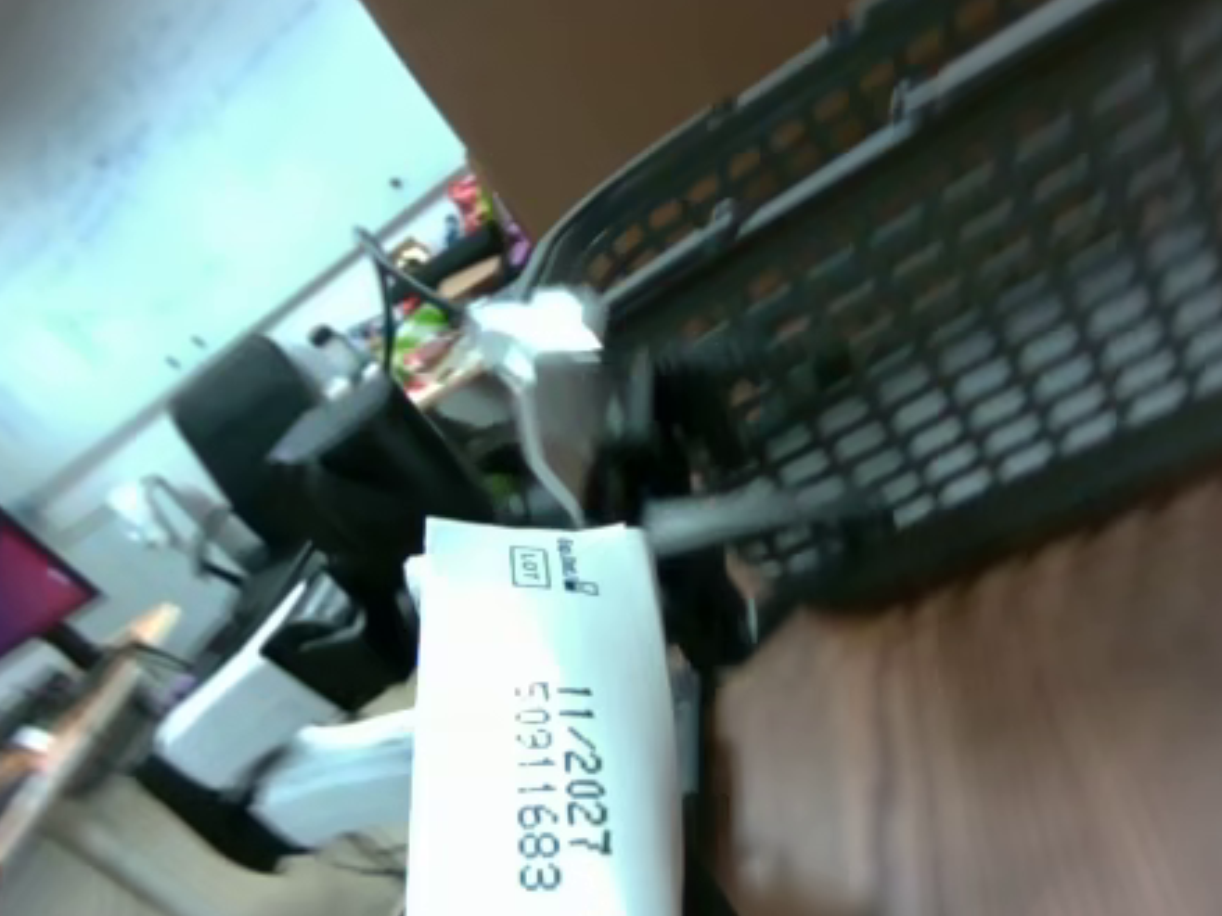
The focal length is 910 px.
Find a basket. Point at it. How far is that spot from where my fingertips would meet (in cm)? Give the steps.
Where the fingertips would meet: at (571, 804), depth ≈ 9.5 cm
Basket: at (967, 212), depth ≈ 43.8 cm
Ahead = object depth − fingertip depth = 43.8 − 9.5 = 34.3 cm
Right of the fingertips ≈ 19.2 cm
Down from the fingertips ≈ -16.2 cm
Distance = √(ahead² + right² + down²) = √(34.3² + 19.2² + (-16.2)²) = 42.5 cm
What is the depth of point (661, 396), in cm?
38.9
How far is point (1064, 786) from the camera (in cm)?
42.4
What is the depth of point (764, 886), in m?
0.484
